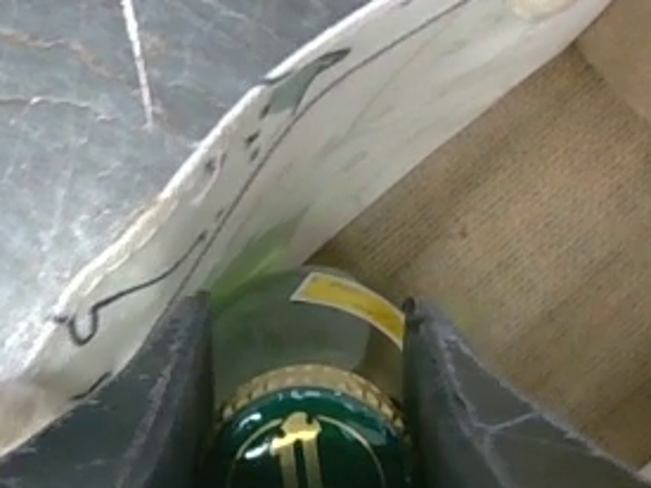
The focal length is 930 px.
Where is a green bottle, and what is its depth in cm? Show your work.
Location: (311, 467)
Endpoints: (214, 434), (408, 434)
Size in the image = 408 - 214 = 194 px
Actual size: about 1.9 cm
Depth = focal length * actual size / size in the image = 930 * 1.9 / 194 = 9.1 cm
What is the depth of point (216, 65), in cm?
30.0
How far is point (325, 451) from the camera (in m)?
0.096
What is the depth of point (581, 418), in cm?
28.5
